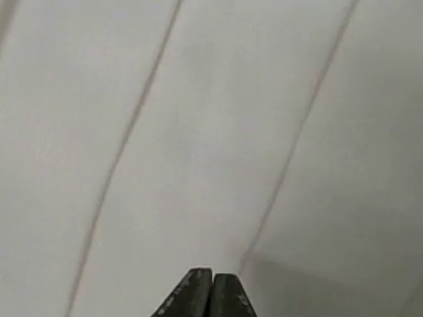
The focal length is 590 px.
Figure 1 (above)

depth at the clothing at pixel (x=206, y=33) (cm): 15.6
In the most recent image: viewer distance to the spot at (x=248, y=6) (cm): 14.9
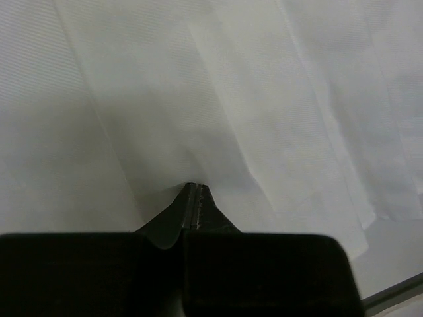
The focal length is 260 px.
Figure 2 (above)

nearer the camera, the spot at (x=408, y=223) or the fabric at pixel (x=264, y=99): fabric at pixel (x=264, y=99)
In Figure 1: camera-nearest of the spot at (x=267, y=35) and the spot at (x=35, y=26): spot at (x=267, y=35)
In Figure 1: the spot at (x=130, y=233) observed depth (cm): 19.2
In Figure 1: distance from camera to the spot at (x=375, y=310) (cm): 15.8
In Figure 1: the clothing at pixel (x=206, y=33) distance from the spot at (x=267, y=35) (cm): 1.7
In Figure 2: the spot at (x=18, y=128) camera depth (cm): 10.9
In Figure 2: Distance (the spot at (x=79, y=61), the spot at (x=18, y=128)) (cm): 3.9
